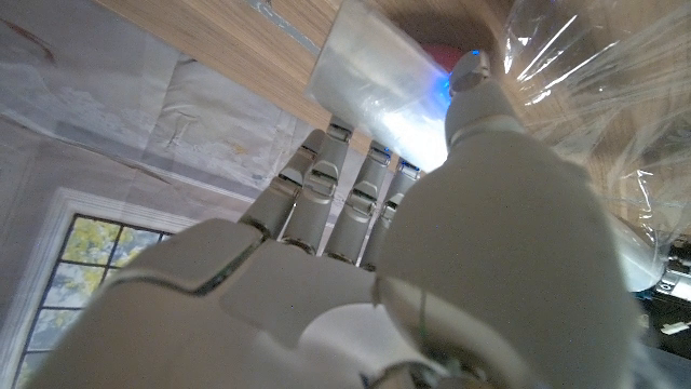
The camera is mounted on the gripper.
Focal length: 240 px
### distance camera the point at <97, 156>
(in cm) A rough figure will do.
37 cm.

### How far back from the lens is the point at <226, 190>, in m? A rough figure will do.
0.48 m.

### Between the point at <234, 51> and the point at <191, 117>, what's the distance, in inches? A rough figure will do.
6 in.

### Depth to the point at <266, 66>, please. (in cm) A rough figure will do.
38 cm.

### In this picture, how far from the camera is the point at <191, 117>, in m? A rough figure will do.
0.44 m.

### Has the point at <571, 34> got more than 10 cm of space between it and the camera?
Yes.

